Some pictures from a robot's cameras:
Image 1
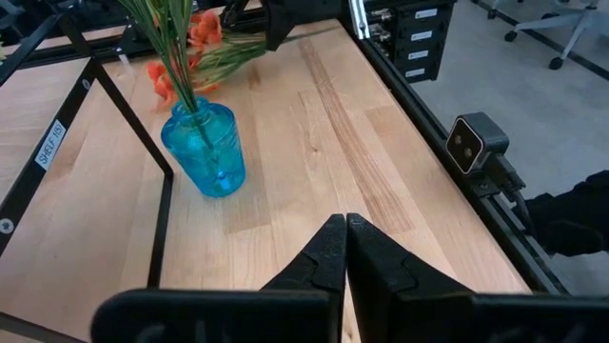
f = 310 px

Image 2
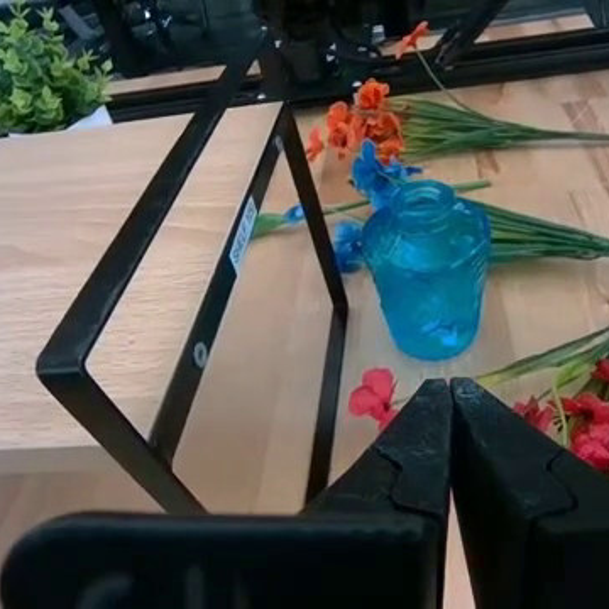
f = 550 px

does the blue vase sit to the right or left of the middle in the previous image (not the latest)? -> left
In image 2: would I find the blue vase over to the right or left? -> right
